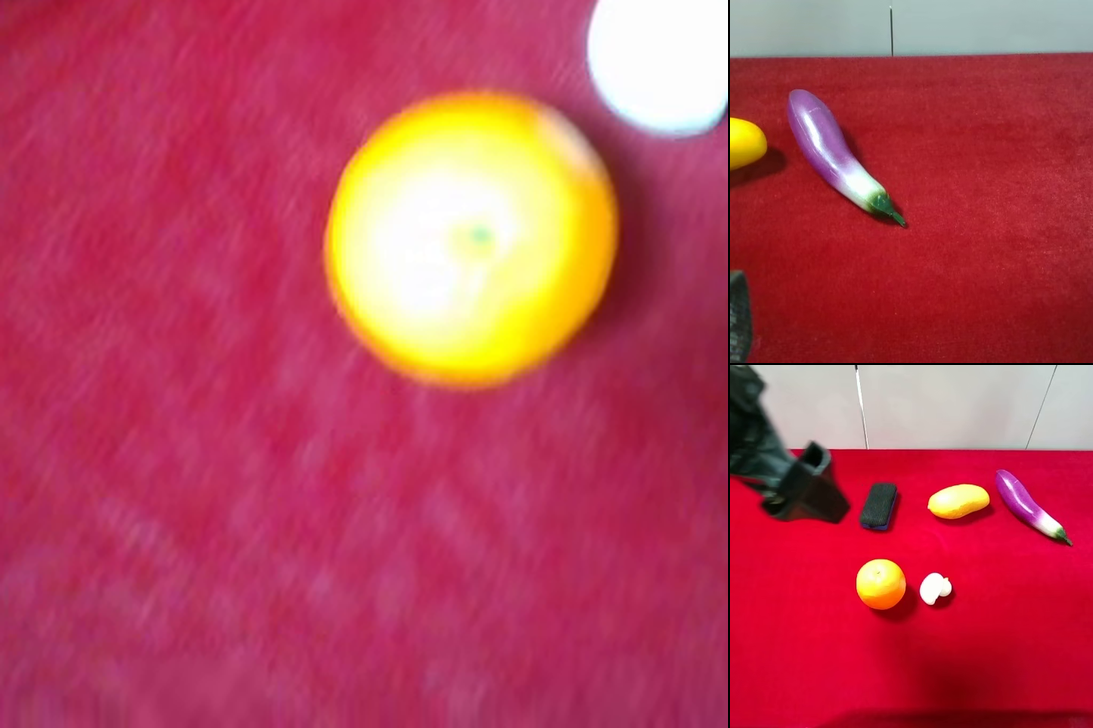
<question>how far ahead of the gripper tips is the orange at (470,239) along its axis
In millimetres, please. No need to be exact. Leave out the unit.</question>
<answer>175</answer>
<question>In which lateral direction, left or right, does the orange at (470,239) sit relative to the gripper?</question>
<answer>right</answer>
